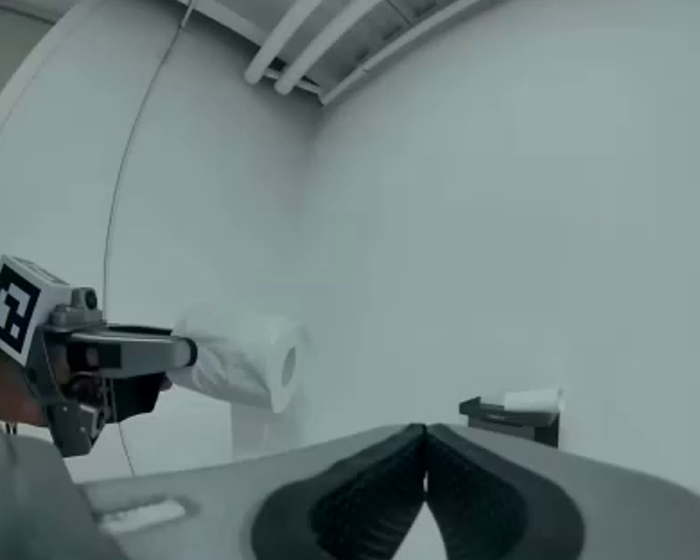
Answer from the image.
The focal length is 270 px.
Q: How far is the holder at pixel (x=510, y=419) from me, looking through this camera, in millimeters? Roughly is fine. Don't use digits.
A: Three hundred ninety-one millimetres
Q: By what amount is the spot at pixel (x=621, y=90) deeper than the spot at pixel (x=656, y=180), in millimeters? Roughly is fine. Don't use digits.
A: Fifty-five millimetres
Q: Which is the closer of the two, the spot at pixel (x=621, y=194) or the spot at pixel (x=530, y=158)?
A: The spot at pixel (x=621, y=194)
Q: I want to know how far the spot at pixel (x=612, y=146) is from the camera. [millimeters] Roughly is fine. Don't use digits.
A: Three hundred seventy-one millimetres
